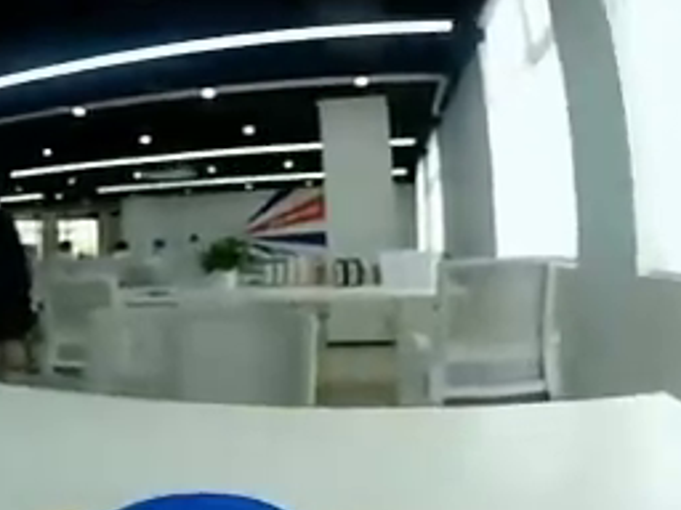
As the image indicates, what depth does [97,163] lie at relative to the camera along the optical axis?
14.830ft

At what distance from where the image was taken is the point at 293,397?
0.967 meters

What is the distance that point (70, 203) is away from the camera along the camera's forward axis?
176.23 inches

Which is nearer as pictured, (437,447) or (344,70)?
(437,447)

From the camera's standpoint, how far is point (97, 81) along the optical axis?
4236 millimetres

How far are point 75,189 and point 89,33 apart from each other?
1502mm

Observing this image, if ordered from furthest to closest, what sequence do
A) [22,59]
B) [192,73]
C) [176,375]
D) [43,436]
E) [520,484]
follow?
[192,73]
[22,59]
[176,375]
[43,436]
[520,484]

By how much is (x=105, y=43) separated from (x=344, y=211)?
239.3 cm

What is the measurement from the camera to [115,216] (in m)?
4.646

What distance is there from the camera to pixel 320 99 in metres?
4.869

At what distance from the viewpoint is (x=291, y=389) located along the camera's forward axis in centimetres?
97.1

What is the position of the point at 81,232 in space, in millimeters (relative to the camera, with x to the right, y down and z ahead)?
(-2221, -197, 4471)

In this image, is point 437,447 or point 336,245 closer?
point 437,447

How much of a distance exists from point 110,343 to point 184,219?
12.394 feet

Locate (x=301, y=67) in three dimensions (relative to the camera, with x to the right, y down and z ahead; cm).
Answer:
(-27.3, -154.3, 445.8)

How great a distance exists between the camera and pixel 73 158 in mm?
4499

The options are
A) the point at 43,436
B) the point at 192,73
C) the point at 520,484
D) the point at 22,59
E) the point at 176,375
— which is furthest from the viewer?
the point at 192,73

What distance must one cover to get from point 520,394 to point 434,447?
1390 millimetres

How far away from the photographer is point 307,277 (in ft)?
12.926

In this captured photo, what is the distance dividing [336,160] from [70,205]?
2.373 m

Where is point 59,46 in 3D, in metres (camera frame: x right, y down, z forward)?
(-2.043, -1.608, 3.633)

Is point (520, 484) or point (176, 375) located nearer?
point (520, 484)

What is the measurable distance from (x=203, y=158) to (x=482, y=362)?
3.464 metres
